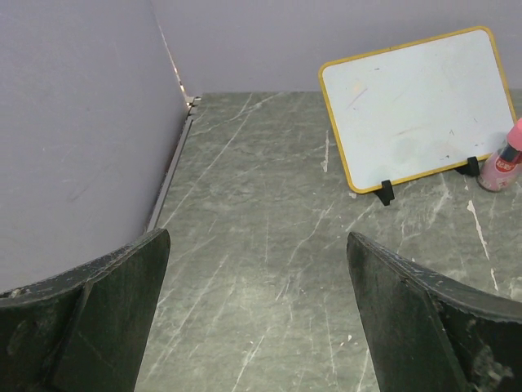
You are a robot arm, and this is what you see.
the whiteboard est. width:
8.2 inches.
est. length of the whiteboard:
11.7 inches.
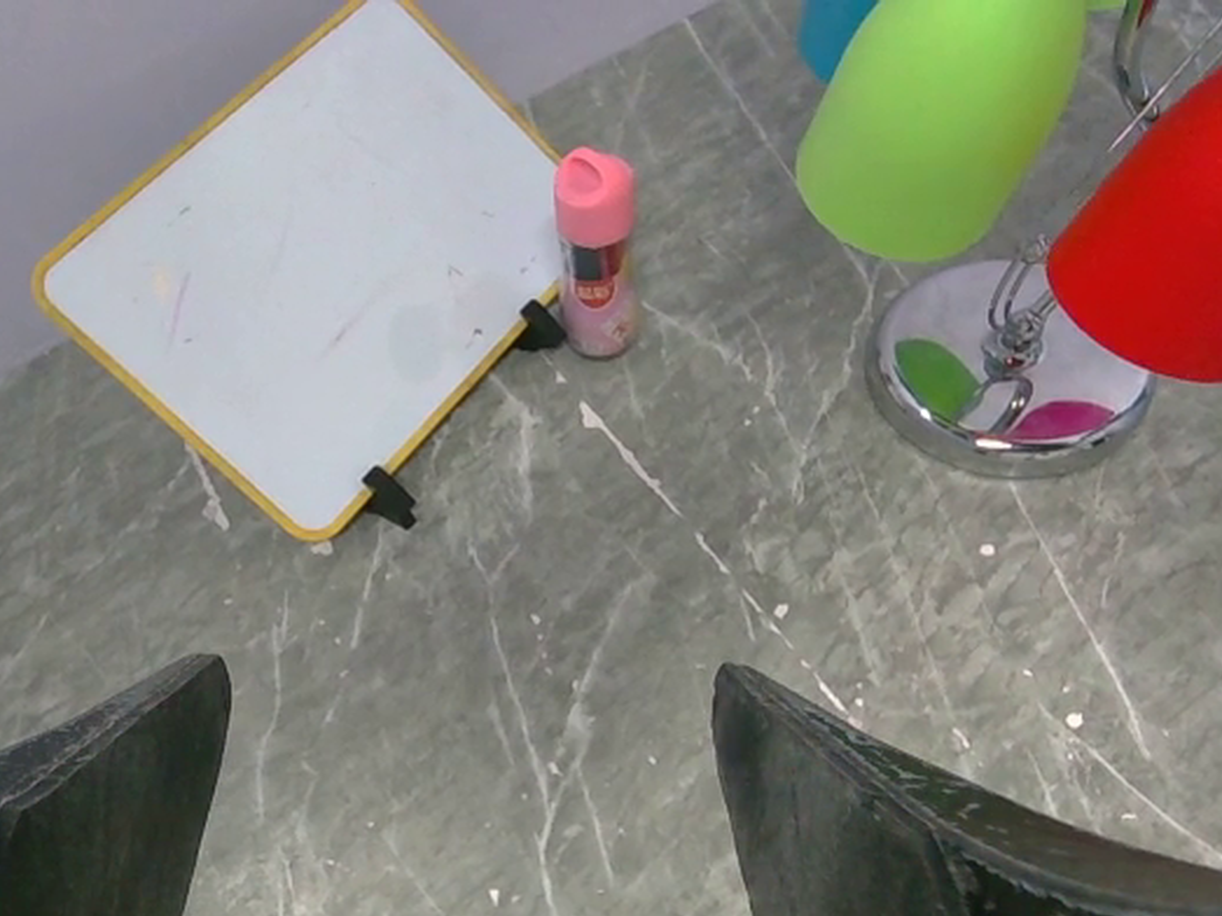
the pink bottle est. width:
1.3 inches.
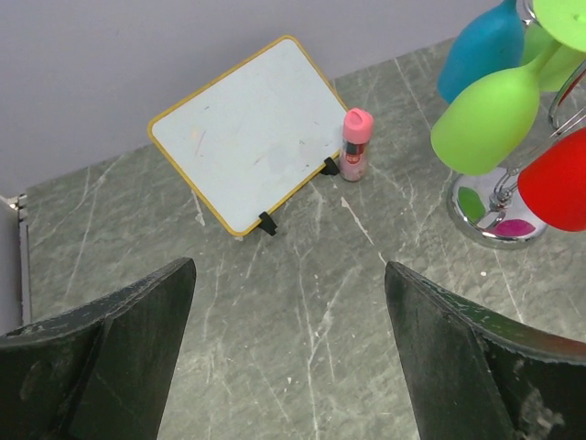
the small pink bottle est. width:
1.4 inches.
